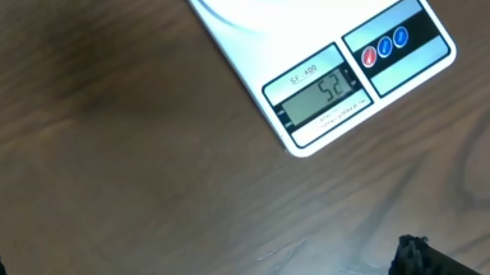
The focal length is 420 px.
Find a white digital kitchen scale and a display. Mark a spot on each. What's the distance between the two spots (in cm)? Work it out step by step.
White digital kitchen scale: pixel (329, 52), depth ≈ 31.2 cm
Display: pixel (329, 88), depth ≈ 31.1 cm
Offset across the image ≈ 2.7 cm
Depth offset = 31.2 - 31.1 = 0.1 cm
Total distance = √(offset across the image² + depth offset²) = √(2.7² + 0.1²) = 2.7 cm
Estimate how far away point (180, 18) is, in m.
0.345
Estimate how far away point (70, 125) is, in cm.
33.3
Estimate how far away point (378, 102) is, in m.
0.310
